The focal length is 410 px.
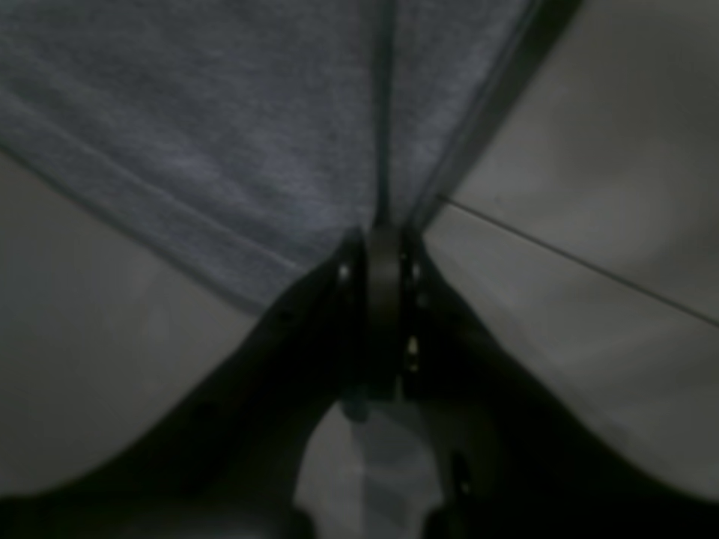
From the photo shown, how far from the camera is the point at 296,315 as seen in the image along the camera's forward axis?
82 mm

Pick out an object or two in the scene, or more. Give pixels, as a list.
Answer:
- T-shirt (207, 135)

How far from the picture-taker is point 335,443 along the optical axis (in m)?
0.14

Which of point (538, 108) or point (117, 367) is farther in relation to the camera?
point (117, 367)

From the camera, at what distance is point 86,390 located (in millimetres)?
201

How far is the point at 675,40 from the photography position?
0.256ft

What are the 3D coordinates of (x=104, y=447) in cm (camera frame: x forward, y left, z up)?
(21.1, 12.9, -9.0)

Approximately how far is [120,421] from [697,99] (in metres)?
0.24

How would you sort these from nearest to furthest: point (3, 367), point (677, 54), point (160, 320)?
1. point (677, 54)
2. point (160, 320)
3. point (3, 367)

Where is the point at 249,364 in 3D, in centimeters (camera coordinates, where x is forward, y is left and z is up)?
(7.1, 1.9, -1.6)

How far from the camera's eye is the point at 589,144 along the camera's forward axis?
3.52 inches

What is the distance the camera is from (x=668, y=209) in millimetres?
86

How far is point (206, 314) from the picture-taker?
154 millimetres

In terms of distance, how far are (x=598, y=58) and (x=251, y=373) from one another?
0.09 metres

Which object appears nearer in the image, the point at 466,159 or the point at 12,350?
the point at 466,159

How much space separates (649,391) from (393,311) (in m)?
0.07

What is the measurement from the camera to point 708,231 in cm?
8.4

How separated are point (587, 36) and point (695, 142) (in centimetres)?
3.2
